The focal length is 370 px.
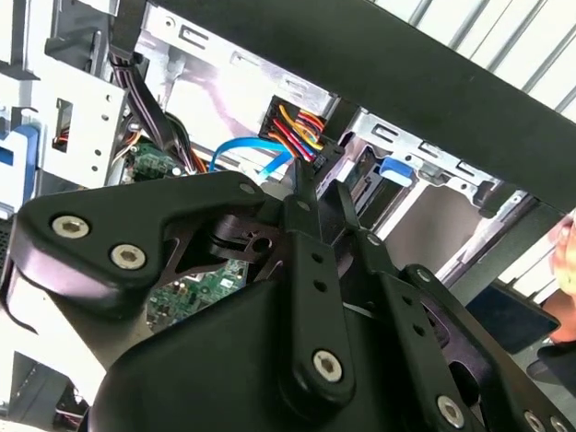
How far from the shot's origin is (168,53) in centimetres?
25.1

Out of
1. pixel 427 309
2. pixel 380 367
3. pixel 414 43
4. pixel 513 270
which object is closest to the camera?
pixel 380 367

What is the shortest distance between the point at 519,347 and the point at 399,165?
451 millimetres

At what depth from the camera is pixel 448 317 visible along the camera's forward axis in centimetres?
10.9

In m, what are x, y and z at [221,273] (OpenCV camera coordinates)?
(-0.077, 0.066, 0.424)

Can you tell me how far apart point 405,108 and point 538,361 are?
810mm

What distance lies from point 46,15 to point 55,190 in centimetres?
10.6

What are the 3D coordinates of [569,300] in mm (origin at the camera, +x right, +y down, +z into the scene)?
(366, 110, 469)

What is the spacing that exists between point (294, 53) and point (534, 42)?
262 millimetres

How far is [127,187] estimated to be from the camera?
8.9cm

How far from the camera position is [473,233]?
0.660 feet

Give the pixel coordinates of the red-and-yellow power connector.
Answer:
[295,133]

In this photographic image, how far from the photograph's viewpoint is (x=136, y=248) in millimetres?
74

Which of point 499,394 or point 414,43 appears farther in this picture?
point 414,43

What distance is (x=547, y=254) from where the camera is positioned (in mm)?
416

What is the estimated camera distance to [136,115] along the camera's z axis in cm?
21.7

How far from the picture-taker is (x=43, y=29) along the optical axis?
0.152 meters
